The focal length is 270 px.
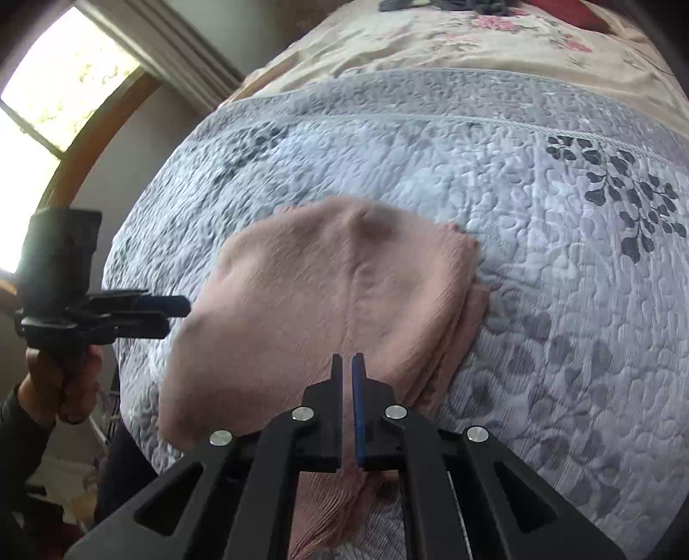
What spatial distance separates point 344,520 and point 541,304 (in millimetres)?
202

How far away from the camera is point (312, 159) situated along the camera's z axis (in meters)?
0.349

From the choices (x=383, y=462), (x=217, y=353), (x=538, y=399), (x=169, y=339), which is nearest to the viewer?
(x=383, y=462)

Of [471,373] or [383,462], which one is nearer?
[383,462]

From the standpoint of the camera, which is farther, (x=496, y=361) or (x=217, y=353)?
(x=217, y=353)

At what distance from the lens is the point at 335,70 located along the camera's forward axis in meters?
0.438

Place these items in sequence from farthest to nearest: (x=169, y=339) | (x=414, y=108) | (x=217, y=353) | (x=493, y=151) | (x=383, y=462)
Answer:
1. (x=414, y=108)
2. (x=169, y=339)
3. (x=493, y=151)
4. (x=217, y=353)
5. (x=383, y=462)

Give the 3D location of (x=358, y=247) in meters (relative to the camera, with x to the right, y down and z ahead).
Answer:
(0.009, -0.030, 0.174)

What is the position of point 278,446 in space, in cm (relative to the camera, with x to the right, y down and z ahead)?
(-1.8, 4.2, 6.2)

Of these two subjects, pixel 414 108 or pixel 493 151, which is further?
pixel 414 108

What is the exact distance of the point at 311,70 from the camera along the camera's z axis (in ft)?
1.624

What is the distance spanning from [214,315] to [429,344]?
161mm

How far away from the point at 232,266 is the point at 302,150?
259 millimetres

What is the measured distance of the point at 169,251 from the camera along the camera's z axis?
1.290ft

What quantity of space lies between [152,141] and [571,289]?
1577 millimetres

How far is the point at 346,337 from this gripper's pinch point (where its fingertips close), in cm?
3.0

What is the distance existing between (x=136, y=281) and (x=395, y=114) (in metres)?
0.558

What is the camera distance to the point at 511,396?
0.451ft

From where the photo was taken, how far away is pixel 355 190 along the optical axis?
0.958ft

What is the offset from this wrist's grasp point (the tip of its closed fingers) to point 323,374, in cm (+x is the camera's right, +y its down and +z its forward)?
(-1.4, 1.2, 2.4)

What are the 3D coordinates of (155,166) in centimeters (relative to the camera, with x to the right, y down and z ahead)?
(-97.3, -64.9, 98.0)

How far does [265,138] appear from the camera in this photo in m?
0.418

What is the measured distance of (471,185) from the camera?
0.232m

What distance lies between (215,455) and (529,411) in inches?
6.79

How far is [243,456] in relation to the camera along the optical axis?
6.3 cm

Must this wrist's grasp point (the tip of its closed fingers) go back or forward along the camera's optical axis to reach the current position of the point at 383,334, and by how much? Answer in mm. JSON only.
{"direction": "forward", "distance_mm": 20}

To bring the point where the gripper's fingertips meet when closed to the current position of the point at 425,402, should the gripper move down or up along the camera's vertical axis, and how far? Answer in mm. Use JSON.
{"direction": "down", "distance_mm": 33}
